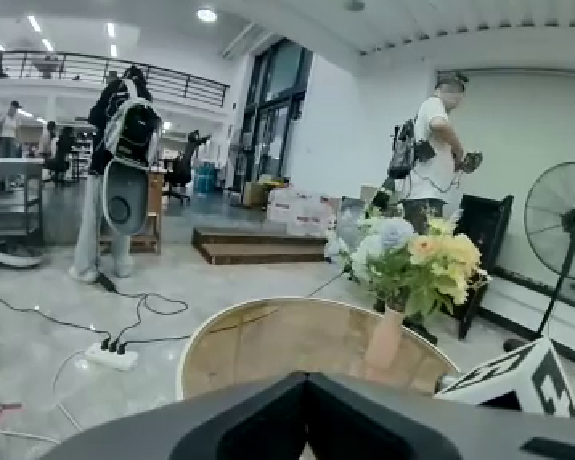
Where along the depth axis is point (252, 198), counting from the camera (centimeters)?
453.2 centimeters

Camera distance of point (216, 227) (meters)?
2.617 meters

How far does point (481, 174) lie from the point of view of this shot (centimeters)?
211.0 centimeters

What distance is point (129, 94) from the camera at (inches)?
49.2 inches

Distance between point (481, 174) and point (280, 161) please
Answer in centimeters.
405.0 centimeters

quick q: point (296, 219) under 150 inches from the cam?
yes

